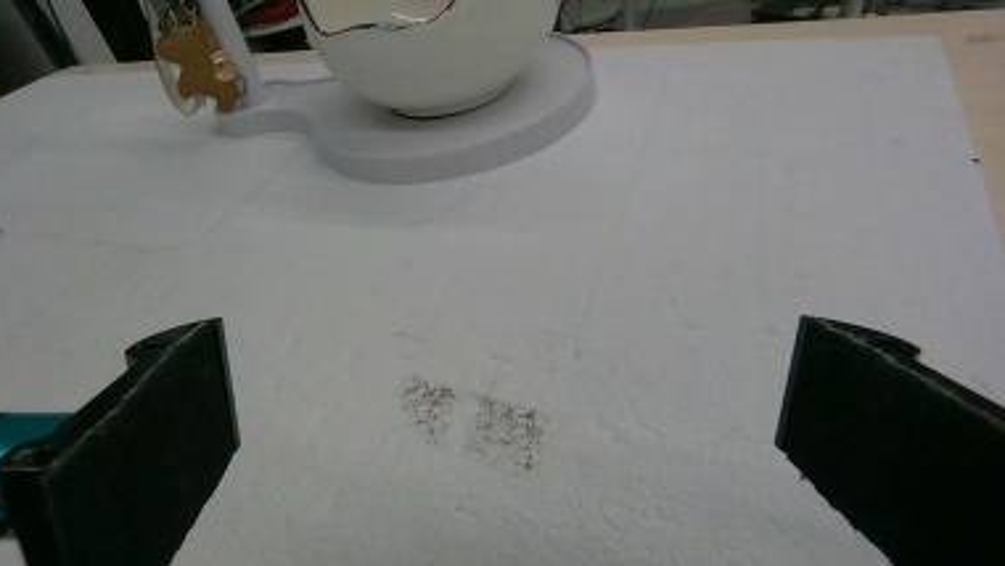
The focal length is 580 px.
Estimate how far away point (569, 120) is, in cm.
29.8
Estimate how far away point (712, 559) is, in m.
0.139
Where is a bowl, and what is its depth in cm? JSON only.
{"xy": [429, 56], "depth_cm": 26.4}
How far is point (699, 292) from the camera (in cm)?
20.2
